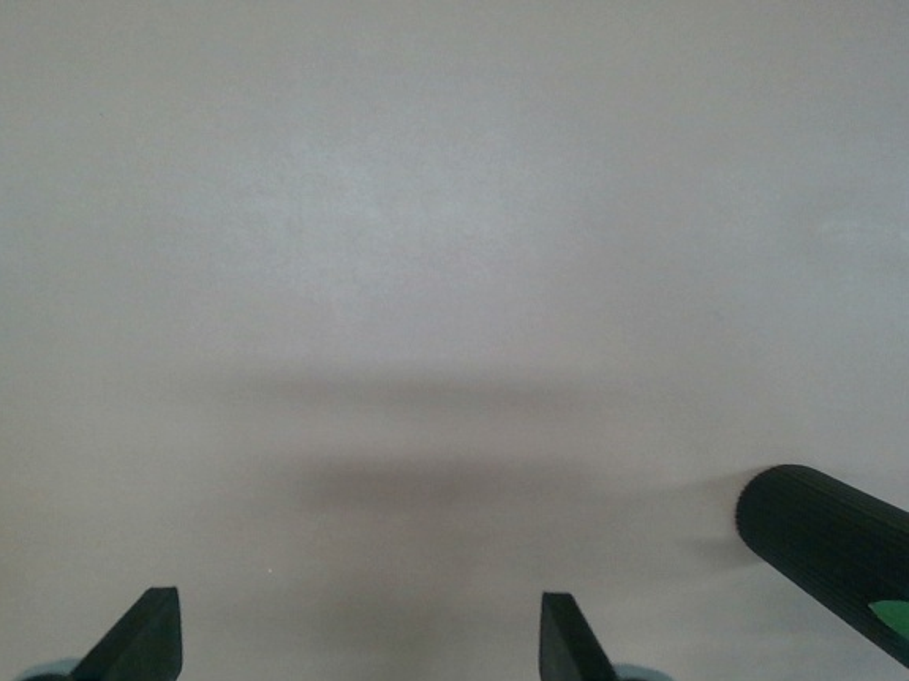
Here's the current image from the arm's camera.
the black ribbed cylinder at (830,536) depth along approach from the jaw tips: 27.1 cm.
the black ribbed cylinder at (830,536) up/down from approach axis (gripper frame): Down: 8.7 cm.
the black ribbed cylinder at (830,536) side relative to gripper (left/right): Right.
